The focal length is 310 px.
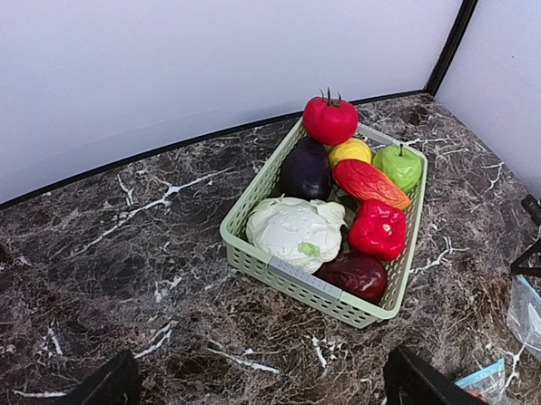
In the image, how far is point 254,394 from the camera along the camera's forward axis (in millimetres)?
295

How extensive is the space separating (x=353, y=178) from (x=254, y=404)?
0.302 metres

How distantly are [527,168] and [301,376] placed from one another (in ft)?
2.595

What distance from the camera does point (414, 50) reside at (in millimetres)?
677

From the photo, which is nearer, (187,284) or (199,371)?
(199,371)

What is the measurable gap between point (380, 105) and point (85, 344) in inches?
28.98

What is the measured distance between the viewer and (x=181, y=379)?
294 mm

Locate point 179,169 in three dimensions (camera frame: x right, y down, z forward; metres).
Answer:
(-0.144, -0.052, 0.478)

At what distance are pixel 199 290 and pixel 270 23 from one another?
42.1 centimetres

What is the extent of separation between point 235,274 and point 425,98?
0.719 m

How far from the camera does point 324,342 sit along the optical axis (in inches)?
13.48

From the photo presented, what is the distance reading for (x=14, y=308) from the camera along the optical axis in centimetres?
29.6

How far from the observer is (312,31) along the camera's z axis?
504mm

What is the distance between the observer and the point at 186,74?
45.1 centimetres

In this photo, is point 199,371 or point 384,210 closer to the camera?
point 199,371

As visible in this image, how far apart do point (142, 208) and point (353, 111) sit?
1.105 feet

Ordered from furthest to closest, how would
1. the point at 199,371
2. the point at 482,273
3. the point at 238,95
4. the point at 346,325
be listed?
the point at 238,95, the point at 482,273, the point at 346,325, the point at 199,371

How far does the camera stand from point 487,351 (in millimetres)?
345

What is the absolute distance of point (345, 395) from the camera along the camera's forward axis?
0.303 meters

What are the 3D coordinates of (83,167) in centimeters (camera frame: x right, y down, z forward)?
(-31.7, -6.1, 46.3)

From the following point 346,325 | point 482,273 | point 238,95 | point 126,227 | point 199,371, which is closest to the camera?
point 199,371

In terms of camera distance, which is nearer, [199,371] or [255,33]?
[199,371]

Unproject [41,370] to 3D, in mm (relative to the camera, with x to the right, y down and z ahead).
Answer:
(-270, 200, 261)
